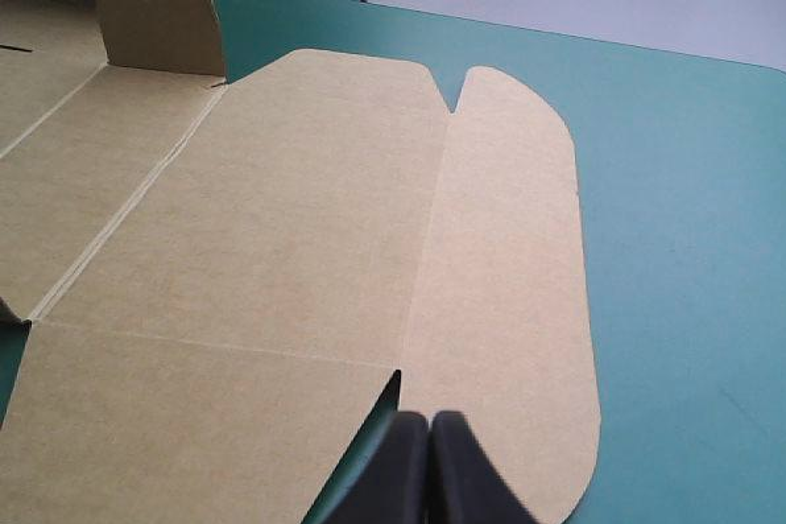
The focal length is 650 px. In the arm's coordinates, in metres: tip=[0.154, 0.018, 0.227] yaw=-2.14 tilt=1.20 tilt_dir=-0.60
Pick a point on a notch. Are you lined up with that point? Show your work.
Notch: at (393, 383)
Where the gripper would land if it went straight down: below the picture
Error right in the picture ≈ -0.002 m
Error up in the picture ≈ 0.140 m
Picture right, in the arm's axes = (cos(yaw), sin(yaw)) = (cos(-2.14), sin(-2.14)) = (-0.539, -0.842)
Picture up, in the arm's axes = (-sin(yaw), cos(yaw)) = (0.842, -0.539)
Move = error right · picture right + error up · picture up = -0.002 · (-0.539, -0.842) + 0.140 · (0.842, -0.539) = (0.119, -0.074) m
Goal = tip + move = (0.154, 0.018) + (0.119, -0.074) = (0.273, -0.056) m
Distance to move = √(0.119² + (-0.074)²) = 0.140 m
Lined up (within 0.02 m)? 0.140 ≥ 0.02, so no
